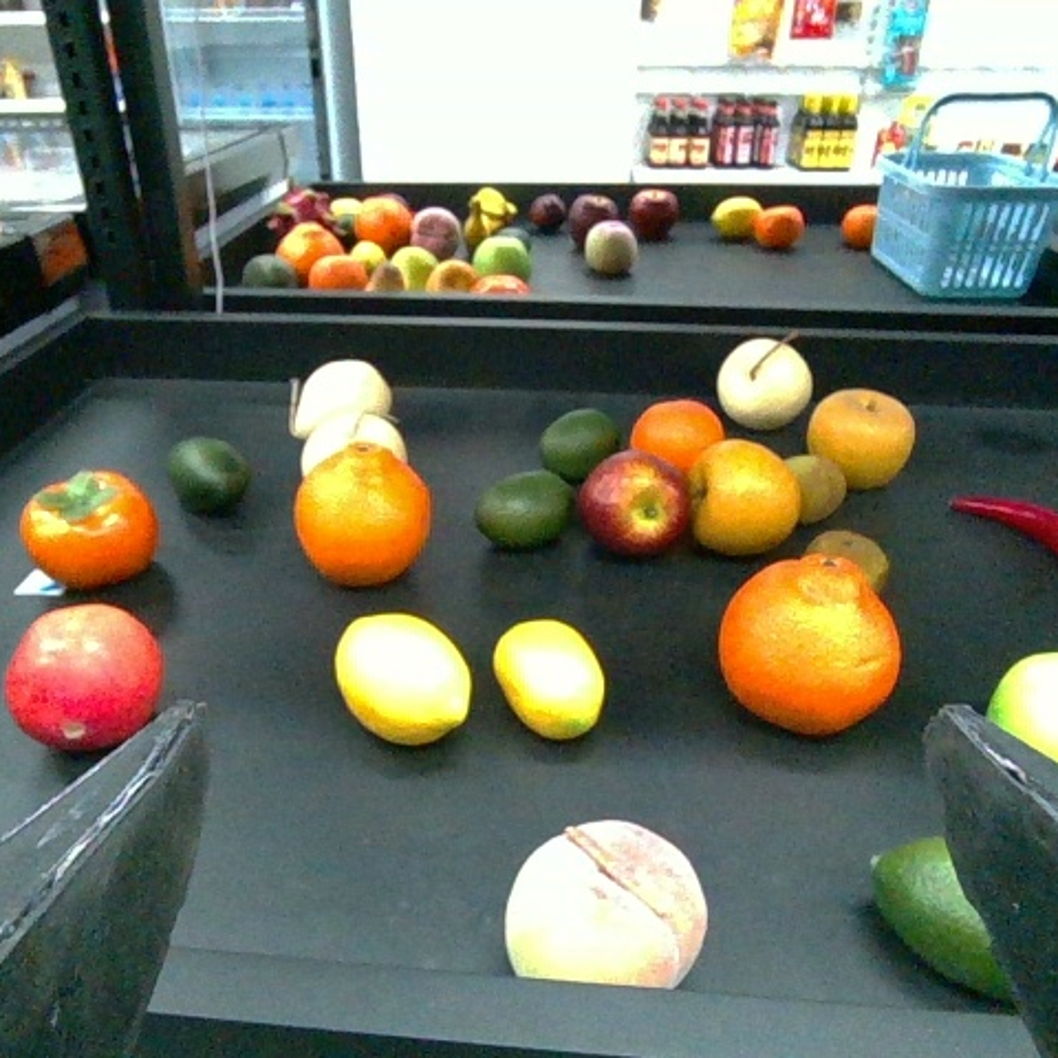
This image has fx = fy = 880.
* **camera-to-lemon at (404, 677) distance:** 49.7 cm.
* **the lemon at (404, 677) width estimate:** 7.7 cm.
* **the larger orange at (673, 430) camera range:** 74.8 cm.
